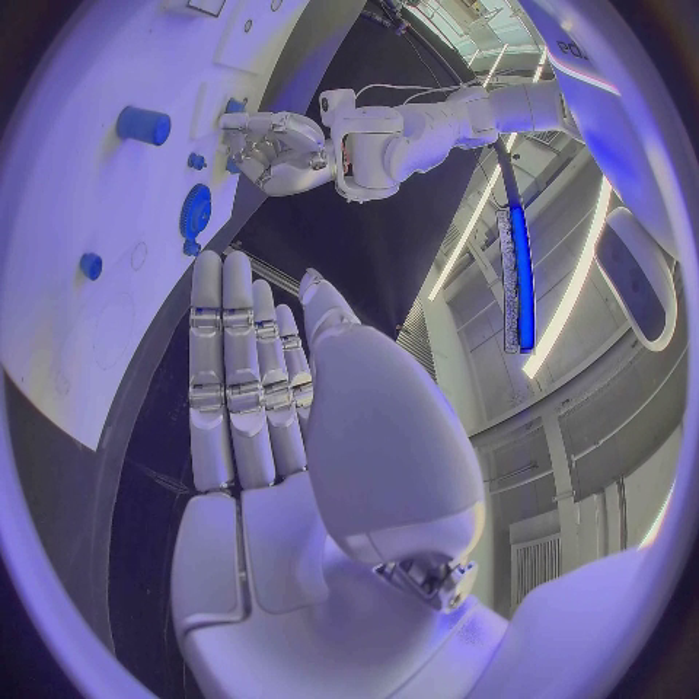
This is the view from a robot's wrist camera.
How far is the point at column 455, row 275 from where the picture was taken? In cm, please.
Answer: roughly 286.4 centimetres
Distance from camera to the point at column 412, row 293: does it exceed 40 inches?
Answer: yep
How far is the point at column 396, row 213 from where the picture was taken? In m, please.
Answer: roughly 1.062 metres
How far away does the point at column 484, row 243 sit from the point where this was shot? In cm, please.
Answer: roughly 249.7 centimetres
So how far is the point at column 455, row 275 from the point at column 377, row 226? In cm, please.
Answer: roughly 245.9 centimetres
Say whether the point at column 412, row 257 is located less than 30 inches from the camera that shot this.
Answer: nope
